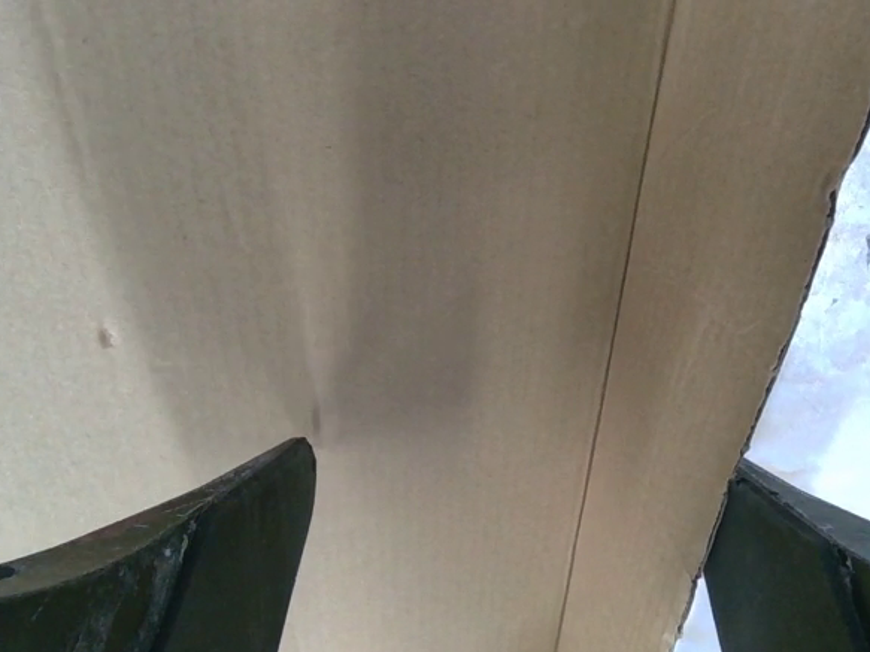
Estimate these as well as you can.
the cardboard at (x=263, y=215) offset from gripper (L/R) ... left 4.8 centimetres
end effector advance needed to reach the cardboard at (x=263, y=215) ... 2.9 centimetres
